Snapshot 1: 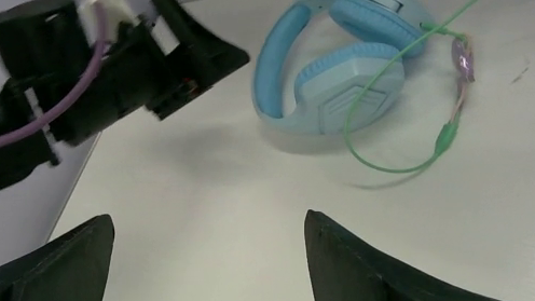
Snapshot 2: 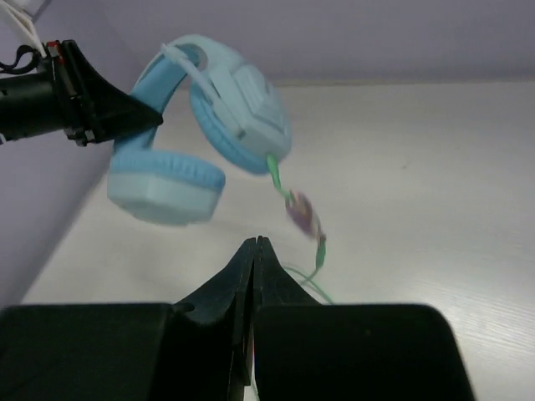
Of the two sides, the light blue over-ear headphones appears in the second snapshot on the left.
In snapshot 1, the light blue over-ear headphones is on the right.
